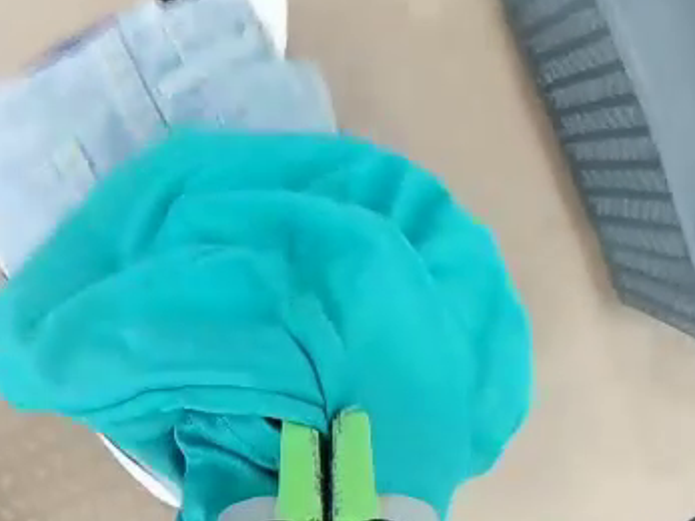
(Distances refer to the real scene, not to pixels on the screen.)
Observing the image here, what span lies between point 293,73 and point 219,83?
37 mm

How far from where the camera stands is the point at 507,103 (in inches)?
16.98

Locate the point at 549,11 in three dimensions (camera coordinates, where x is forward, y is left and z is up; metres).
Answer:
(0.367, -0.111, 0.134)

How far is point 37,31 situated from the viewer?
1.270 ft

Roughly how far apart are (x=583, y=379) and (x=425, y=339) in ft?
1.083

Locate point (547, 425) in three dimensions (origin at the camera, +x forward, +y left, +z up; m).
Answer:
(0.460, -0.133, -0.110)

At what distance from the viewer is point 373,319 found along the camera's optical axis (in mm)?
165

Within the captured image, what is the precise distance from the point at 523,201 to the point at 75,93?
27.1 cm

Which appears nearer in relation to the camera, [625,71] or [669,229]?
[625,71]

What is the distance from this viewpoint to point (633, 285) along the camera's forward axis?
42.3cm

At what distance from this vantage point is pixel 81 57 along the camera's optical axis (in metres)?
0.306

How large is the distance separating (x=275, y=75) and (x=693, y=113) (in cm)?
29.1

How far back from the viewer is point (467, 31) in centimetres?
42.3

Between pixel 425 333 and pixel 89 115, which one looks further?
pixel 89 115

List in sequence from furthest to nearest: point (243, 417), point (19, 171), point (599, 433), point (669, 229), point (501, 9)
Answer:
point (599, 433) > point (501, 9) > point (669, 229) > point (19, 171) > point (243, 417)

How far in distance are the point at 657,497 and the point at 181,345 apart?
440 mm

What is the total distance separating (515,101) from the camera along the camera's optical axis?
1.417 ft

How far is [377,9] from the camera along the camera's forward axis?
1.357ft

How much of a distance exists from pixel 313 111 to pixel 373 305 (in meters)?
0.195

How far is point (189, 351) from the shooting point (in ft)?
0.538

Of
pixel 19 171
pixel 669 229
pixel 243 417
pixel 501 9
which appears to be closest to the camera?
pixel 243 417

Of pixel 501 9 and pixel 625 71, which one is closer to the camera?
pixel 625 71

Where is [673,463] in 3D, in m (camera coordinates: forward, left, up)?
(0.478, -0.238, -0.149)
